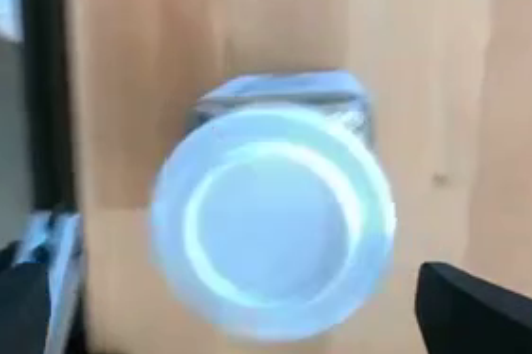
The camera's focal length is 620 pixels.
From the lens, the white lid is about 110 mm away.
Side to side, the width of the white lid is about 44 mm.
